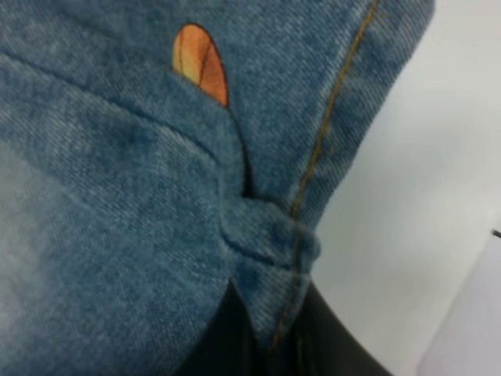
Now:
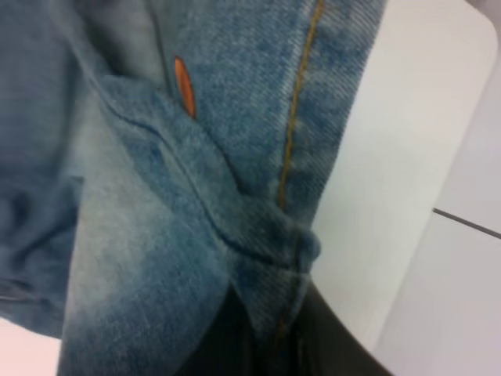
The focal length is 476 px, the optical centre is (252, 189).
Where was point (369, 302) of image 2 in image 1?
[407, 338]
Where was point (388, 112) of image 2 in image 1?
[442, 106]
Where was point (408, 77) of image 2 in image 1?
[470, 62]
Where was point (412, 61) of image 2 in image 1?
[477, 40]
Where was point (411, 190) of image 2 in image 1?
[467, 204]
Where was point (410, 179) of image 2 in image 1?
[467, 191]
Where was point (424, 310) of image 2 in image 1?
[476, 346]
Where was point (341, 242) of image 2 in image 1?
[375, 267]
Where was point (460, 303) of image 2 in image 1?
out of view
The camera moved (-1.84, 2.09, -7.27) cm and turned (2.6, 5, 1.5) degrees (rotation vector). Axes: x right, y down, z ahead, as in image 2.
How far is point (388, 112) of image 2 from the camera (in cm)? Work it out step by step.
Same point in image 1: (442, 106)
Lens distortion: small
With the camera's turn undone = (442, 106) rotated by (-2.6, -5, -1.5) degrees = (392, 126)
Shift in y = 126 - 112 = 14 px
Pixels from centre = 126 - 189 = -63 px
Depth = (focal length * move down - pixels from centre * move ahead) / shift = (476 * 2.09 - (-63) * (-7.27)) / 14 = (994.84 - 458.01) / 14 = 536.83 / 14 = 38.3 cm
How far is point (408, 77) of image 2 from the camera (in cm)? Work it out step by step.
Same point in image 1: (470, 62)
Lens distortion: small
With the camera's turn undone = (470, 62) rotated by (-2.6, -5, -1.5) degrees = (417, 84)
Shift in x = 417 - 408 = 9 px, too small to triangulate
Depth ~ 37.5 cm
